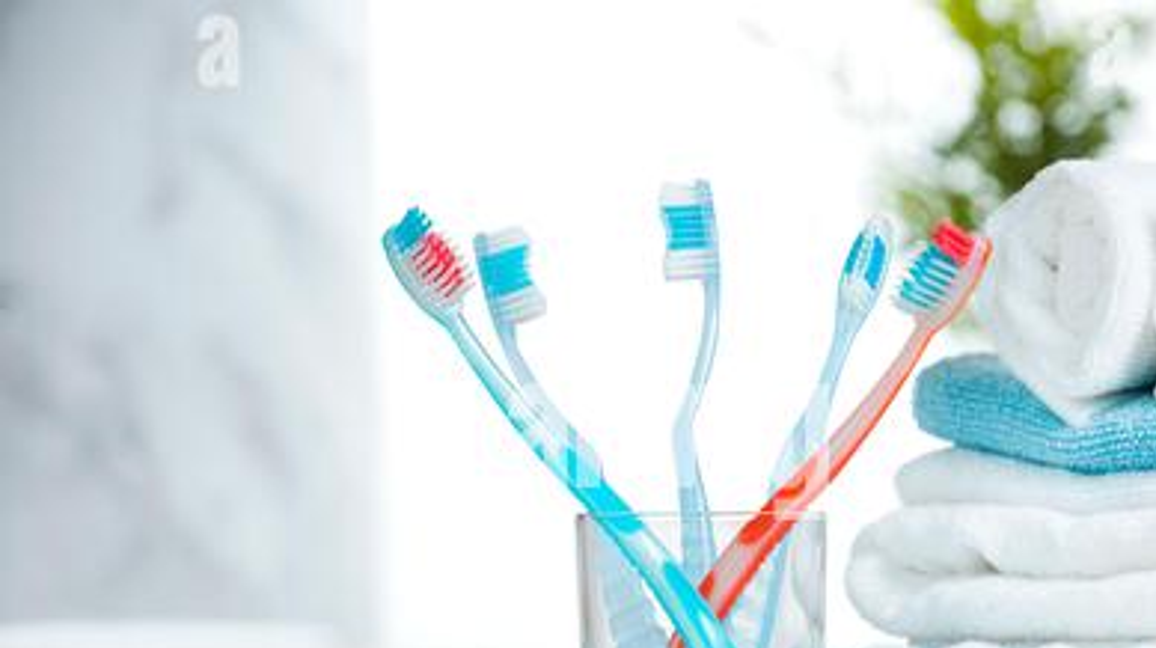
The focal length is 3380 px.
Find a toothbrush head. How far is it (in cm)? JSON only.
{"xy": [943, 274], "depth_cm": 94.4}
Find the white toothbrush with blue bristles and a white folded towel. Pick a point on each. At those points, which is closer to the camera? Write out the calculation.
White toothbrush with blue bristles: pixel (806, 441), depth ≈ 94.0 cm
White folded towel: pixel (1080, 280), depth ≈ 104.2 cm
Compare the depths: 94.0 < 104.2
Closer: white toothbrush with blue bristles
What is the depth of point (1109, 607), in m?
0.989
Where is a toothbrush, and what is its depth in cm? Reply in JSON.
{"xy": [598, 500], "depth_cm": 92.6}
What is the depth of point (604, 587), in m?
0.927
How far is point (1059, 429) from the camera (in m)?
1.034
